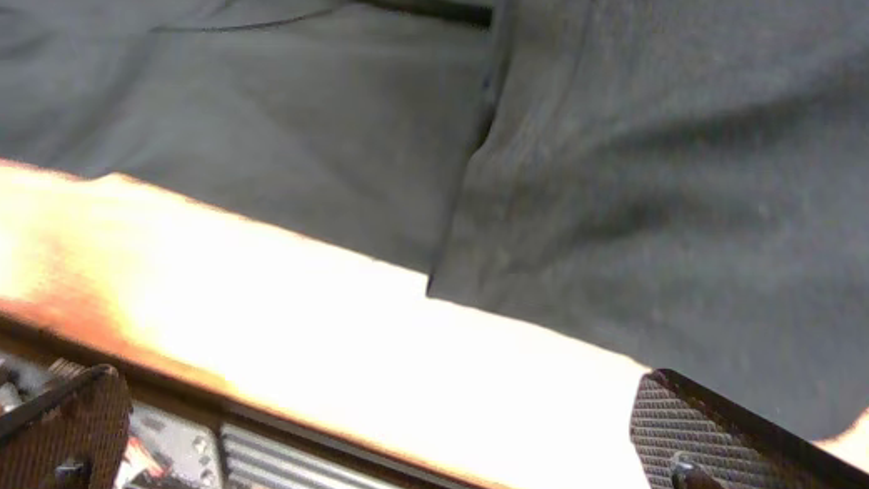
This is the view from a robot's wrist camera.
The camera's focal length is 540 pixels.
Quick one: lateral offset from the jaws to the fabric @ (688, 214)?
(A) 0.11 m to the right
(B) 0.11 m to the left
(A) 0.11 m to the right
Along the direction of approach, how far does the fabric @ (688, 214) lie ahead of the tips?
(A) 0.05 m
(B) 0.19 m
(C) 0.10 m
(C) 0.10 m
